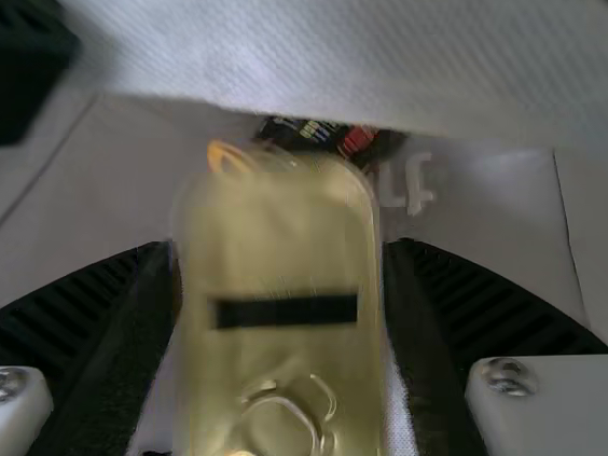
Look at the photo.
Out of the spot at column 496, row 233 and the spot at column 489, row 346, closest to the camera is the spot at column 489, row 346.
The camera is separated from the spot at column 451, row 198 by 255 mm.
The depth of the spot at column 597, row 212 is 236 mm.
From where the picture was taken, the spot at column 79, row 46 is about 63 mm away.
